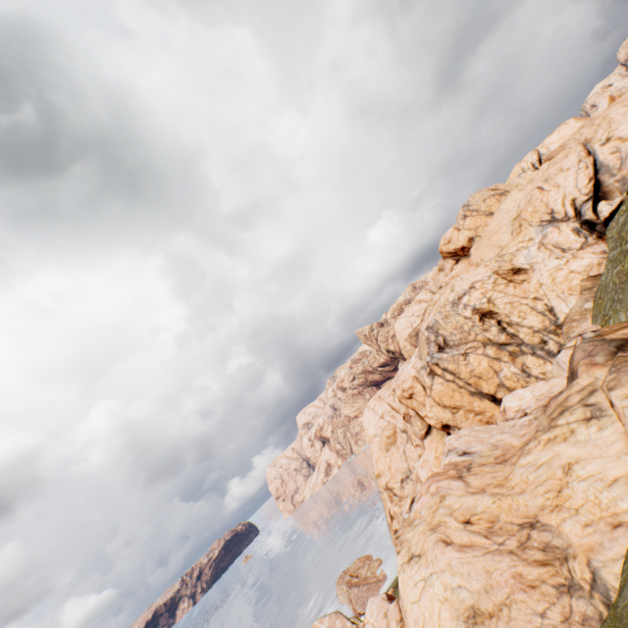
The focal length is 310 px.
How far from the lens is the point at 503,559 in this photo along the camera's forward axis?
12930 mm

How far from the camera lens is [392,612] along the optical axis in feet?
91.1

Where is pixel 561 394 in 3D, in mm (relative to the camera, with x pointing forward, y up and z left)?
(18047, -4653, -14240)

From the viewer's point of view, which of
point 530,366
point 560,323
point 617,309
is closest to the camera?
point 617,309

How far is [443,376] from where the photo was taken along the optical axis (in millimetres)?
37906

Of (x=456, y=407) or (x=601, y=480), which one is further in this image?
(x=456, y=407)

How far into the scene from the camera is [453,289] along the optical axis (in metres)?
38.9

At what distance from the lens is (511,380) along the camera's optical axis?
32438 mm

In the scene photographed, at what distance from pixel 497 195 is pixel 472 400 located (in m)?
38.1

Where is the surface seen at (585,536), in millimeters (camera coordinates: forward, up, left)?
(11898, -8422, -10281)

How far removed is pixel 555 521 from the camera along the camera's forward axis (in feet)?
42.9

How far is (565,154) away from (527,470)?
35.8 m

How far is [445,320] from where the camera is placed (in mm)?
37844

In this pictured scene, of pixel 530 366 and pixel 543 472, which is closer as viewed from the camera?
pixel 543 472

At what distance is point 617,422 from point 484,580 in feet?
30.4

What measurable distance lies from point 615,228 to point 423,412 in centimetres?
2818

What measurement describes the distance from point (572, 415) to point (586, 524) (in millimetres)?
5986

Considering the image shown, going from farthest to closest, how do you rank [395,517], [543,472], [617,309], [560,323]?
1. [395,517]
2. [560,323]
3. [617,309]
4. [543,472]

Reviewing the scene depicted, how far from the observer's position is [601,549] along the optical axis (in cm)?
1120

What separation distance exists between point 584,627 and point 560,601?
0.97 m

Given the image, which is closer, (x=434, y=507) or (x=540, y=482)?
(x=540, y=482)

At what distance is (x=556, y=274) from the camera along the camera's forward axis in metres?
32.4

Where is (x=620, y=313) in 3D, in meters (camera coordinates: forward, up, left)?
(21.00, 0.03, -20.51)
